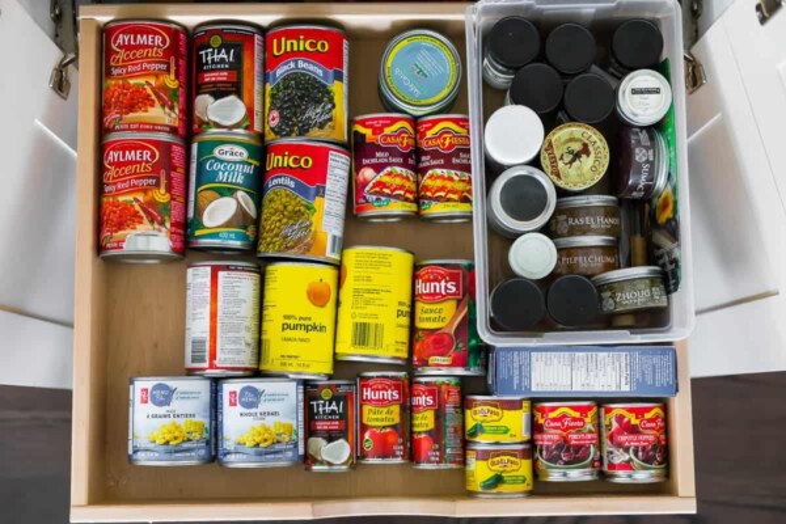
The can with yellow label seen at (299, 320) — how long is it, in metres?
0.111 m

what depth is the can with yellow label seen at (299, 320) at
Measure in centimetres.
134.3 cm

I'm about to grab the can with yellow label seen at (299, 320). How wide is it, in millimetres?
69 mm

